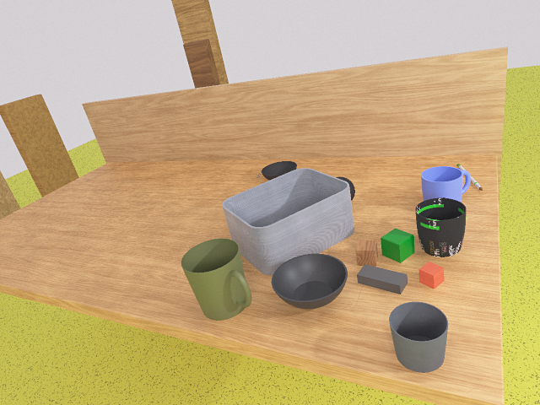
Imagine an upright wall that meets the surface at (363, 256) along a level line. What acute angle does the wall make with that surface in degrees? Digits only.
0
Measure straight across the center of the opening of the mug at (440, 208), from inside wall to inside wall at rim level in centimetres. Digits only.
7.5
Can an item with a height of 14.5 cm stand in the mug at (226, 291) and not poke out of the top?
No.
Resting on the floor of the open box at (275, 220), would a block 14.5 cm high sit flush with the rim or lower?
No.
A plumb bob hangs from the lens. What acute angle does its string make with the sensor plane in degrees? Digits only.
26
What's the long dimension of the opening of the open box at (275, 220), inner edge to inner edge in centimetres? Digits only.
21.4
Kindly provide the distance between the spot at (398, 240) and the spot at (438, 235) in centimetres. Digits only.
6.3
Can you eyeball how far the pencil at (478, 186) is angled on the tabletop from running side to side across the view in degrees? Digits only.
85
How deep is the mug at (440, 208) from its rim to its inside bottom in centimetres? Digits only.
7.1
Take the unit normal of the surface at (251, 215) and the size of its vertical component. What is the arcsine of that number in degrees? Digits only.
0
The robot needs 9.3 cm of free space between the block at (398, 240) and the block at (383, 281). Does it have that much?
No.
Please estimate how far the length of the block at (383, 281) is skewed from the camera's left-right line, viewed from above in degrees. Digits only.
37
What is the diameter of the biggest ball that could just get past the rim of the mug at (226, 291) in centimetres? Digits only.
9.4
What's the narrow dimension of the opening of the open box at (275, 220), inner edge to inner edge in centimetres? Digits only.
16.8
